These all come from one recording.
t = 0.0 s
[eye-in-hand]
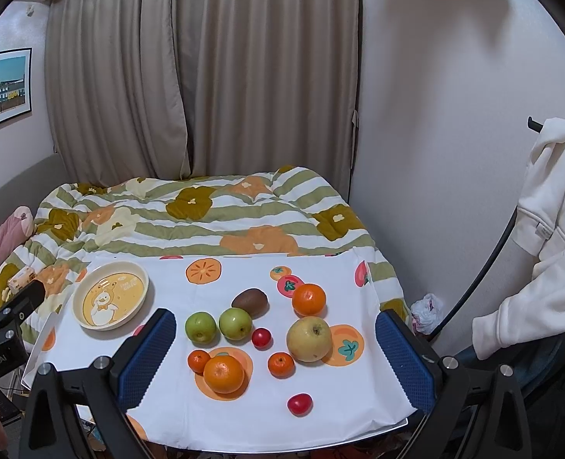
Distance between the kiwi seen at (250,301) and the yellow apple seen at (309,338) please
0.131 m

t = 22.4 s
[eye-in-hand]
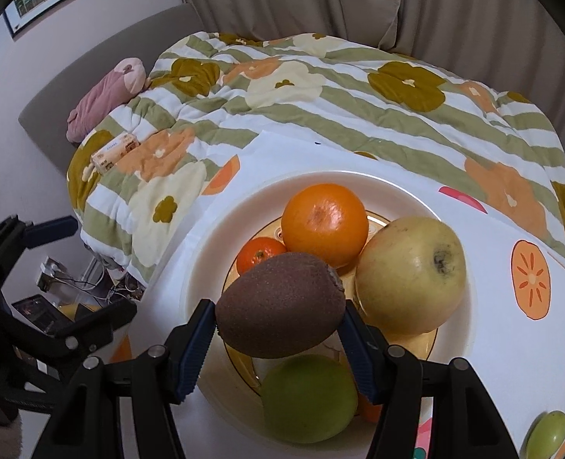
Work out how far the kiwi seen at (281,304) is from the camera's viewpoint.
0.094 m

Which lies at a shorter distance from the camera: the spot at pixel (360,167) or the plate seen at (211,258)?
the plate seen at (211,258)

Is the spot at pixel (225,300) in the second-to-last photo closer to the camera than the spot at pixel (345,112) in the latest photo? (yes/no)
yes

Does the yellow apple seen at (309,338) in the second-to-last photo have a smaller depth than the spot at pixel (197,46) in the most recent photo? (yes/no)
yes

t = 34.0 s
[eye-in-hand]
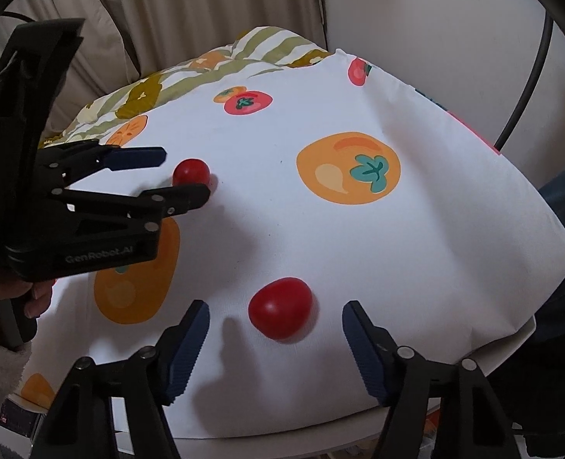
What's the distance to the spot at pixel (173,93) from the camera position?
0.671 m

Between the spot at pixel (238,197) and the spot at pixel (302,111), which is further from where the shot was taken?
the spot at pixel (302,111)

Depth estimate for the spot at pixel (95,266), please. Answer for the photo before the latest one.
0.984 m

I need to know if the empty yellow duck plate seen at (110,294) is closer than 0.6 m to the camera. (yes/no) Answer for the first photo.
yes

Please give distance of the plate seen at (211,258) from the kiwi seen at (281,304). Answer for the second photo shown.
0.087 m

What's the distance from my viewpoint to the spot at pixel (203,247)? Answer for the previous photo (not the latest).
0.161 m

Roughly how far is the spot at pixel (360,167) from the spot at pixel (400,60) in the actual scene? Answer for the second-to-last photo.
0.748 m

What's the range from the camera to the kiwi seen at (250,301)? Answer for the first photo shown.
0.400 m

